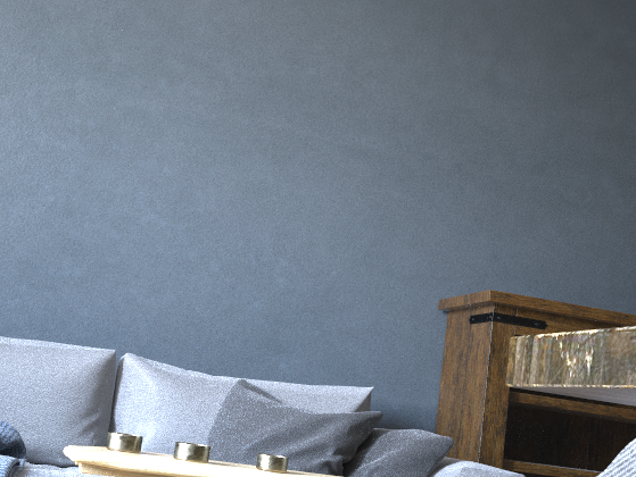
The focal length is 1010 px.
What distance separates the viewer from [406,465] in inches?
117

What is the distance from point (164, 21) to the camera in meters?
3.74

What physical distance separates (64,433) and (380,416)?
97 cm

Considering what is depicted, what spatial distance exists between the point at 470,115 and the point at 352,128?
50 centimetres

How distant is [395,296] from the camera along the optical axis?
3.85m

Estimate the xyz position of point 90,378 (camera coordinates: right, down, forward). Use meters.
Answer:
(-0.72, 0.44, 3.17)

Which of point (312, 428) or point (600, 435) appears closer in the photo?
point (312, 428)

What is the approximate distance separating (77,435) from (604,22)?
273cm

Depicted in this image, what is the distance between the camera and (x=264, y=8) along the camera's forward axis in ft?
12.7

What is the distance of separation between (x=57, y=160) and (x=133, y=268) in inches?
18.6

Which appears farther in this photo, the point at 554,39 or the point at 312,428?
the point at 554,39

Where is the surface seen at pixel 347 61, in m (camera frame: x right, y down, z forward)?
(0.11, -0.69, 3.92)

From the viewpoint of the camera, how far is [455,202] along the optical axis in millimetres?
3965

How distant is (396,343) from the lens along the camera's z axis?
3.82 meters

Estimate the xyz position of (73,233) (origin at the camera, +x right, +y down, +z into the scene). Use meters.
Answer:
(-0.87, -0.02, 3.55)

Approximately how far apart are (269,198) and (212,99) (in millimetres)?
427

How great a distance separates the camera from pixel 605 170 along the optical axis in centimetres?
417

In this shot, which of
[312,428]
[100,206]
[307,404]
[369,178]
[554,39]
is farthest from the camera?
[554,39]

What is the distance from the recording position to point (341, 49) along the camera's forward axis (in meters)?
3.92

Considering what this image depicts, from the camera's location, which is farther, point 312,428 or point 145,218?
point 145,218

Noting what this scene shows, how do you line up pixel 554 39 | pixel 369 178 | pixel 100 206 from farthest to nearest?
pixel 554 39 > pixel 369 178 > pixel 100 206

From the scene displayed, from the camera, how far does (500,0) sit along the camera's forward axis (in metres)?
4.14

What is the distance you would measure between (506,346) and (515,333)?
0.19ft
